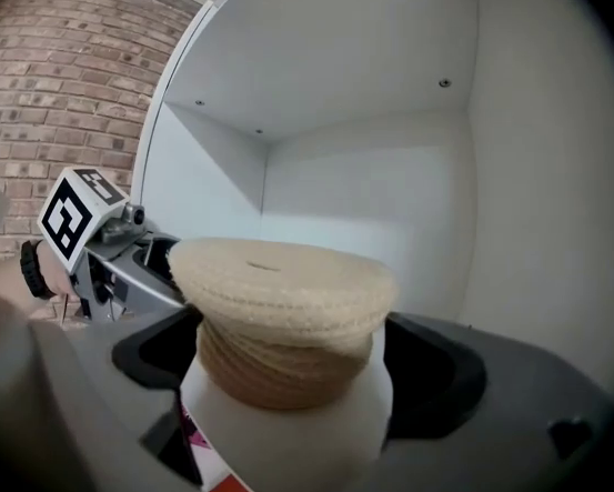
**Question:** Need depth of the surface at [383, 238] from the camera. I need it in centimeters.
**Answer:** It's roughly 22.3 cm from the lens.

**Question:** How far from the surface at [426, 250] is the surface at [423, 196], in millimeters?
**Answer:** About 69 mm, straight-line.

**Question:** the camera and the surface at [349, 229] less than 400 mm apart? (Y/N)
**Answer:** Y

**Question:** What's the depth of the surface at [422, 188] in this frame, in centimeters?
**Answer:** The surface at [422, 188] sits about 18.7 cm away.

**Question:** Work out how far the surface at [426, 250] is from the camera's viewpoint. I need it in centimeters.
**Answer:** Maybe 19.2 cm.

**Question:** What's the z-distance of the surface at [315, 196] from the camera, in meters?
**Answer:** 0.279 m or so.

